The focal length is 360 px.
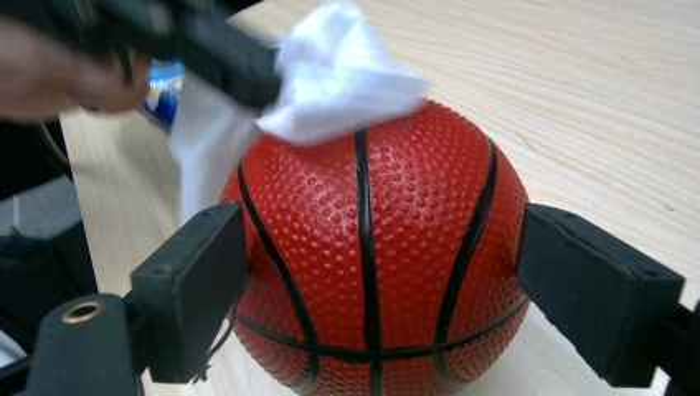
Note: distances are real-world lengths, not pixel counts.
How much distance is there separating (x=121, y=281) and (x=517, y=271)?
24.8cm

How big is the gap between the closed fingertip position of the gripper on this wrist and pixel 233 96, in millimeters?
78

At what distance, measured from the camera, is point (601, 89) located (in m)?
0.280

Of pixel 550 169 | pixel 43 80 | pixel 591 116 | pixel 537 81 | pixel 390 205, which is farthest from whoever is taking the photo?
pixel 537 81

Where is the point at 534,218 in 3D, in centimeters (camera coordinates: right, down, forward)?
(4.3, 0.5, 8.4)

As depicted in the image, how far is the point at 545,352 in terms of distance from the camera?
16.7 cm

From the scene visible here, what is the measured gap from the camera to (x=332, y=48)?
0.124 metres

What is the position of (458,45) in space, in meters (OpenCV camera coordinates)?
(0.109, -0.153, 0.359)

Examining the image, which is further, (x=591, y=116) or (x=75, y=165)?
(x=75, y=165)

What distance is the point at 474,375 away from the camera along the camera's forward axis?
10.0cm

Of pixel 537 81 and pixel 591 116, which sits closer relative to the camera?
pixel 591 116

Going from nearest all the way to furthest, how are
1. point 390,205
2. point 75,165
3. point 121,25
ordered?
1. point 390,205
2. point 121,25
3. point 75,165

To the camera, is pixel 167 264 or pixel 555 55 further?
pixel 555 55

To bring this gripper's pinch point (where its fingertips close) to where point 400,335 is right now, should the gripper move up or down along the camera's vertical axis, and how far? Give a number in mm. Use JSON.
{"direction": "down", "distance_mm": 26}

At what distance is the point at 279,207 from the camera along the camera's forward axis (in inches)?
3.57

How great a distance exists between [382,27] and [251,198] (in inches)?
14.95

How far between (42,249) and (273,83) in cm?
36.8

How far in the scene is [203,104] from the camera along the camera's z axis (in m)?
0.165

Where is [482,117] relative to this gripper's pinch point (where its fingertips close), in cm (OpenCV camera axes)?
(9.6, -6.9, 16.9)

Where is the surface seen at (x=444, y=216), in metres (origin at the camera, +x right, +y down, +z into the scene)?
(0.023, 0.005, 0.086)

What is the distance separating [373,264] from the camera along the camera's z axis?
8.3 centimetres

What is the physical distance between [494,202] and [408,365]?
4.6cm

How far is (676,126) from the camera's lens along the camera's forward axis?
0.798 feet

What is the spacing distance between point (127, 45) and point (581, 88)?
310 mm

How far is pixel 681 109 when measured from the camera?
0.827 feet

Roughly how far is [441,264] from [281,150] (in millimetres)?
52

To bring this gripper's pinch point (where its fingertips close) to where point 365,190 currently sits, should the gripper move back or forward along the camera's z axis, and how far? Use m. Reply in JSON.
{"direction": "back", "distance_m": 0.026}
